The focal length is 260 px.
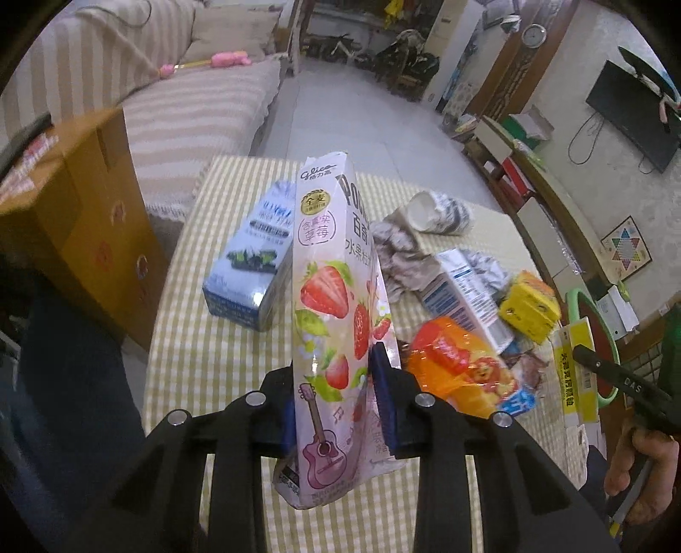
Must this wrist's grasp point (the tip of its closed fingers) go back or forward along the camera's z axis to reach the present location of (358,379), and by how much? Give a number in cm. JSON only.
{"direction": "back", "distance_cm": 3.5}

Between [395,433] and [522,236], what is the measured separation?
5.502 feet

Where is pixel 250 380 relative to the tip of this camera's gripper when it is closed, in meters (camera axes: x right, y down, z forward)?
(-0.069, 0.036, 0.052)

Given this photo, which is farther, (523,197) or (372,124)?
(372,124)

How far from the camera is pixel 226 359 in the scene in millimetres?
185

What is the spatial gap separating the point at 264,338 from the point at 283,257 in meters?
0.067

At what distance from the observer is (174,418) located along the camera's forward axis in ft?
0.199

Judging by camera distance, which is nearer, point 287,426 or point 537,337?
point 287,426

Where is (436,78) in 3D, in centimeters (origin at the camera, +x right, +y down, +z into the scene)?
(110.7, -240.9, 216.8)

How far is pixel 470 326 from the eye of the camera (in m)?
0.216

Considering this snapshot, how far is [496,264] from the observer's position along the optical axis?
264 mm

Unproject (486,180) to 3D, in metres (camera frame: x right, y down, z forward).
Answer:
(1.073, -0.788, 1.605)

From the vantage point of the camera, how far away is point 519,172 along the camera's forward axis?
1.253m

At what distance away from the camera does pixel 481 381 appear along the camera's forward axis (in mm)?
169

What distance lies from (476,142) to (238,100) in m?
1.848

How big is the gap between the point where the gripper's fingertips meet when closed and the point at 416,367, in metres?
0.068

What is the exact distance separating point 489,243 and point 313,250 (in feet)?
1.229

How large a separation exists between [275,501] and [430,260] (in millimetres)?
231

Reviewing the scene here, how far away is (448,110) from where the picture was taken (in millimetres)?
2372

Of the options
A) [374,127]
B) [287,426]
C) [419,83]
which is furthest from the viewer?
[419,83]

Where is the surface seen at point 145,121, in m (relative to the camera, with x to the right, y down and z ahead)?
(-0.515, -0.436, 0.436)

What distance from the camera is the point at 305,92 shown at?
5.741 feet

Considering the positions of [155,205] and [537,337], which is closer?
[537,337]

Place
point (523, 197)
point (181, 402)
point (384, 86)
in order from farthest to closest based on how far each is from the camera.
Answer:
point (384, 86), point (523, 197), point (181, 402)

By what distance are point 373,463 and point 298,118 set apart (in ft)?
5.717

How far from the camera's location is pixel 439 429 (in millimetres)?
62

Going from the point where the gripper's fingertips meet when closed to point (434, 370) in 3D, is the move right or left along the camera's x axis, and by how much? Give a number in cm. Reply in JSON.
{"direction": "right", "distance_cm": 6.5}
